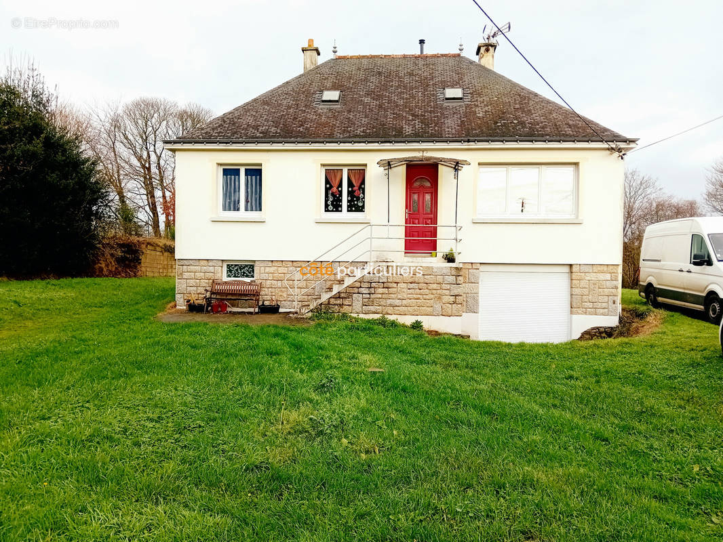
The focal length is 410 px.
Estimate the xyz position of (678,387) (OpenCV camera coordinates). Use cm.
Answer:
(461, 169, 592)

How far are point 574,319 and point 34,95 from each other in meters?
22.8

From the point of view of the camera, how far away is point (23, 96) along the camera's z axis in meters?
16.7

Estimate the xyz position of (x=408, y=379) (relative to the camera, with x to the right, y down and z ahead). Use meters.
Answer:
(0.71, 1.64, 6.13)

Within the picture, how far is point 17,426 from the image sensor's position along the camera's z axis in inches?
163

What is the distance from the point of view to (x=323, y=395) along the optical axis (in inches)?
209

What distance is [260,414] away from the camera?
4676mm

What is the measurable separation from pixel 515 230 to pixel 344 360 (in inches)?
291

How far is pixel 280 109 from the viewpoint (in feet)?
45.0

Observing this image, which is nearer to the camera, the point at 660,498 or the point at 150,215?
the point at 660,498

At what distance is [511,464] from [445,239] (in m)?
8.79

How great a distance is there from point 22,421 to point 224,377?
7.26 ft

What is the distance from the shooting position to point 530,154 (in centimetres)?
1190

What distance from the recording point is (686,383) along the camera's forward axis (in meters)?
6.09

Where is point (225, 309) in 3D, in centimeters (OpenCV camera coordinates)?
(-398, 112, 1191)

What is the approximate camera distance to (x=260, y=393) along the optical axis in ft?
17.2

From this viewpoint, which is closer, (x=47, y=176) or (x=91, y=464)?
(x=91, y=464)

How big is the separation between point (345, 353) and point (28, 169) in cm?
1497

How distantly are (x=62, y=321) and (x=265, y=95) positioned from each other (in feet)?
31.7

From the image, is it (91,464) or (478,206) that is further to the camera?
(478,206)

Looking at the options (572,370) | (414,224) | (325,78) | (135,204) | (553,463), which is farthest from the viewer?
(135,204)

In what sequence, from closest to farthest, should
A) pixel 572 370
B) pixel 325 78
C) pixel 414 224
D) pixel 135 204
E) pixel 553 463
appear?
pixel 553 463, pixel 572 370, pixel 414 224, pixel 325 78, pixel 135 204

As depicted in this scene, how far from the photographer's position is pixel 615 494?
3.34 m
